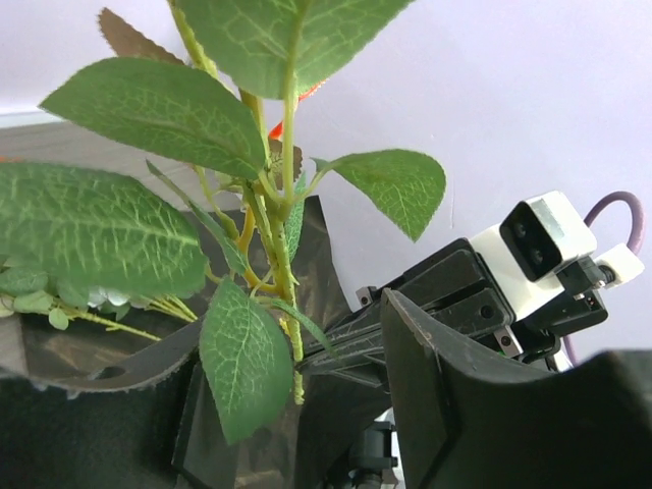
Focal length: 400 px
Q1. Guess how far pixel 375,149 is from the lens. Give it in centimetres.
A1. 74.4cm.

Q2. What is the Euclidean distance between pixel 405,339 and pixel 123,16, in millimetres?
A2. 736mm.

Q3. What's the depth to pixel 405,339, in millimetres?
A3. 107mm.

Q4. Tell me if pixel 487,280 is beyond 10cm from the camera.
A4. Yep.

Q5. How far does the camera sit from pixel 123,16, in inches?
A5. 24.7in.

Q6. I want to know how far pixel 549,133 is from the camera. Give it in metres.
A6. 0.613m.

